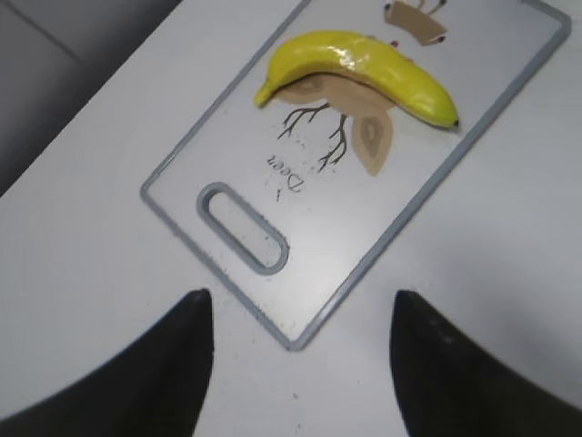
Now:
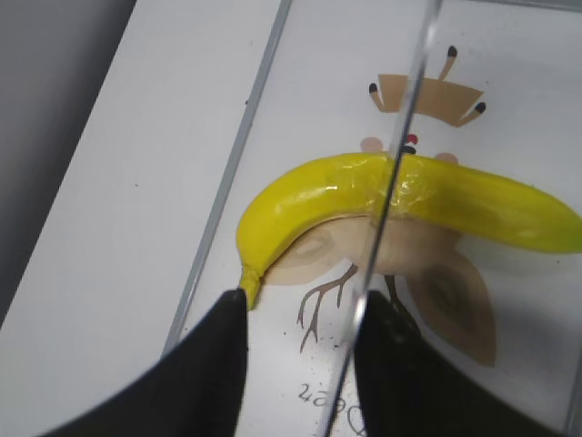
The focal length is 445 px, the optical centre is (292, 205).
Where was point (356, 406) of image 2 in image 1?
[296, 175]
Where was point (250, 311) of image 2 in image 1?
[259, 108]
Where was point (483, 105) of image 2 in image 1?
[443, 38]
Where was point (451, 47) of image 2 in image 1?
out of view
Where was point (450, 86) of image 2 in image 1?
[430, 20]
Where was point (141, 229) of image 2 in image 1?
[216, 43]
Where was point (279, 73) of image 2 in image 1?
out of view
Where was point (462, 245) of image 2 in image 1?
[391, 111]
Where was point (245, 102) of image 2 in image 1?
out of view
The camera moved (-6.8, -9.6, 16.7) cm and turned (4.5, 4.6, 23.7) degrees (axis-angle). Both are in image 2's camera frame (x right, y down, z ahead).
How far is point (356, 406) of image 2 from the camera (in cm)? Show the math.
Same point in image 1: (296, 175)
Lens distortion: small
With the camera's turn undone = (296, 175) rotated by (-4.5, -4.6, -23.7) degrees = (256, 217)
Shift in y = 217 - 406 = -189 px
Pixels from centre = 217 - 205 = 12 px
Depth = (focal length * move down - pixels from centre * move ahead) / shift = (445 * (-9.6) - 12 * 16.7) / (-189) = (-4272 - 200.4) / (-189) = -4472.4 / (-189) = 23.7 cm
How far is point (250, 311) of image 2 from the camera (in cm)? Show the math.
Same point in image 1: (259, 108)
Lens distortion: small
With the camera's turn undone = (259, 108) rotated by (-4.5, -4.6, -23.7) degrees = (195, 171)
Shift in y = 171 - 311 = -140 px
Pixels from centre = 171 - 205 = -34 px
Depth = (focal length * move down - pixels from centre * move ahead) / shift = (445 * (-9.6) - (-34) * 16.7) / (-140) = (-4272 - (-567.8)) / (-140) = -3704.2 / (-140) = 26.5 cm
